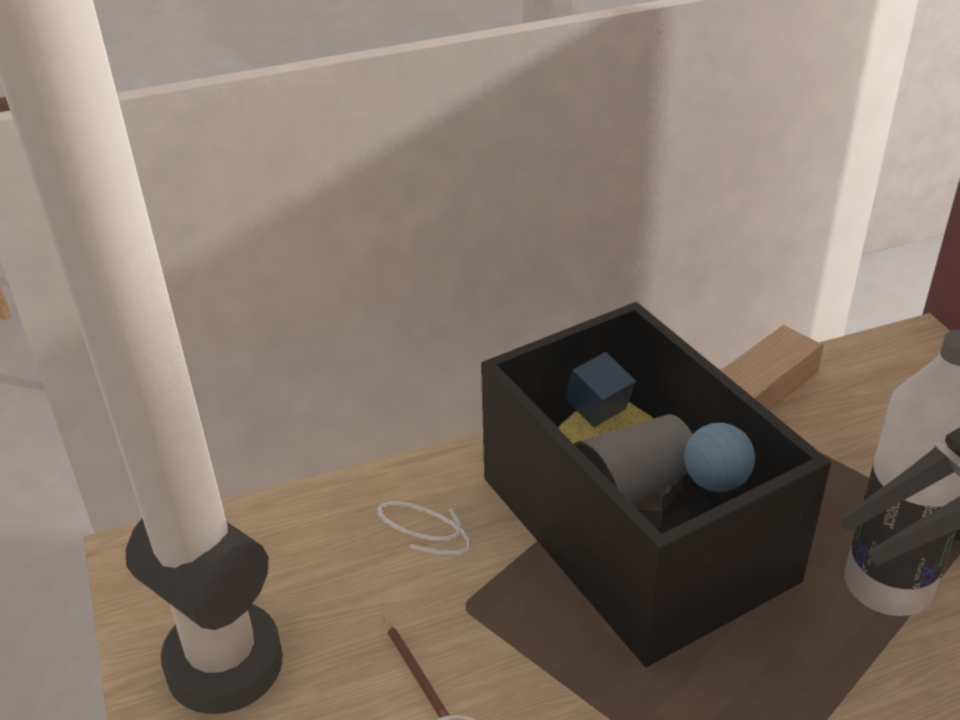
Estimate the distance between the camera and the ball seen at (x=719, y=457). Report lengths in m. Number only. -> 1.1
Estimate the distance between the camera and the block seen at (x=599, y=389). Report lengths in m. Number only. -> 1.2
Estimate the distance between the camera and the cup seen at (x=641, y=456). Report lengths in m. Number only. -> 1.1
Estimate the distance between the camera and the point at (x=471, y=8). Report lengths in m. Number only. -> 4.6
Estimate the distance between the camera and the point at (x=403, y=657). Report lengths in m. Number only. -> 1.1
